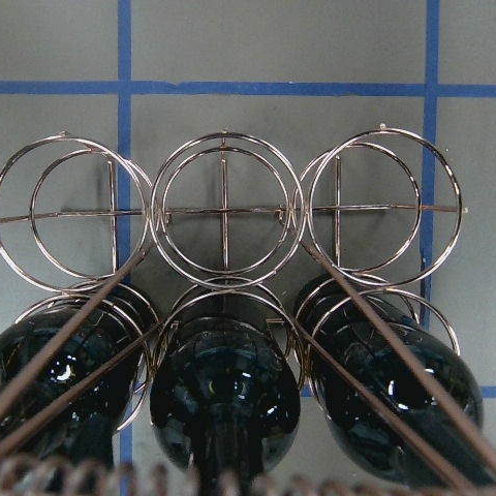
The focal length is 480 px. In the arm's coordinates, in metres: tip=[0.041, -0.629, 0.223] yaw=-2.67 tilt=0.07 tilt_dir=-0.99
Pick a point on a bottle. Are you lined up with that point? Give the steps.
Bottle: pixel (224, 395)
Spot straight below the gripper: (248, 383)
Gap right in the picture ≈ -0.011 m
Gap up in the picture ≈ -0.003 m
Picture right, in the arm's axes = (cos(yaw), sin(yaw)) = (cos(-2.67), sin(-2.67)) = (-0.891, -0.454)
Picture up, in the arm's axes = (-sin(yaw), cos(yaw)) = (0.454, -0.891)
Move = gap right × picture right + gap up × picture up = -0.011 × (-0.891, -0.454) + (-0.003) × (0.454, -0.891) = (0.008, 0.008) m
Target = tip + move = (0.041, -0.629) + (0.008, 0.008) = (0.049, -0.621) m
Distance to move = √(0.008² + 0.008²) = 0.011 m
Lined up (within 0.02 m)? 0.011 < 0.02, so yes
